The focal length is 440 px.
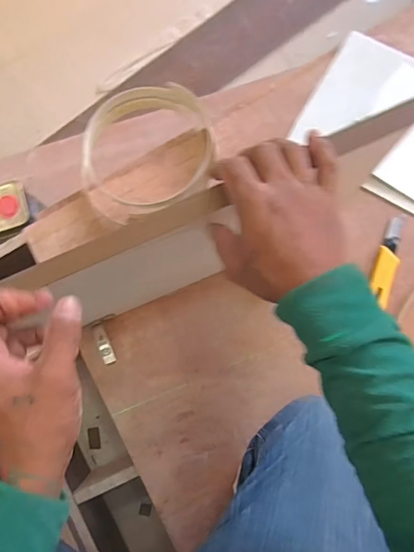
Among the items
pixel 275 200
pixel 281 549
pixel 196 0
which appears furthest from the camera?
pixel 196 0

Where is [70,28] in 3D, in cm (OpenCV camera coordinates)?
(-36.3, -63.8, 122.8)

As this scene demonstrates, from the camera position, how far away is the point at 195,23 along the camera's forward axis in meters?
1.15

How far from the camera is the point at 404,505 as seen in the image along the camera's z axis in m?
0.30

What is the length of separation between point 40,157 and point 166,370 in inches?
25.68

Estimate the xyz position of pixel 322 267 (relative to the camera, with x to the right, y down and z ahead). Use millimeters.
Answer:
(87, -4, 350)

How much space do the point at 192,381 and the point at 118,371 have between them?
0.12 meters

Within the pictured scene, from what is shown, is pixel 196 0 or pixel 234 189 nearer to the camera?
pixel 234 189

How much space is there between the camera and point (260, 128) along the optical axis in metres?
0.76

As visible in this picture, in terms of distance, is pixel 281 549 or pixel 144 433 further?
pixel 144 433

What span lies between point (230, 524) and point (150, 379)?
0.900 ft

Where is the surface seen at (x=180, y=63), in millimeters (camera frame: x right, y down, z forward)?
(-67, -480, 1091)

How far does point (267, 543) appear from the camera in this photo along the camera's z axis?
0.45 metres

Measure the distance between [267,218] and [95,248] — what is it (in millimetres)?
158

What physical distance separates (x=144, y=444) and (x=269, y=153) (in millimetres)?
497

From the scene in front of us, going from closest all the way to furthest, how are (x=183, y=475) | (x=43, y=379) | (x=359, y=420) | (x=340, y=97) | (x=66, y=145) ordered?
(x=43, y=379)
(x=359, y=420)
(x=183, y=475)
(x=340, y=97)
(x=66, y=145)

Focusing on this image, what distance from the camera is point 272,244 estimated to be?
13.67 inches

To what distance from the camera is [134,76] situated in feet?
3.61

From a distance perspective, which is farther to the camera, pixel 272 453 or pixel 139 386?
pixel 139 386

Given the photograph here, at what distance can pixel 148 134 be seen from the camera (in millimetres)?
1055

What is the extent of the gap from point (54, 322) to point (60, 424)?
7.6 centimetres

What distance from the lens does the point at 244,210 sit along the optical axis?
1.204 ft

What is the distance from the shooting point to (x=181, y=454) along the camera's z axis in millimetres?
680
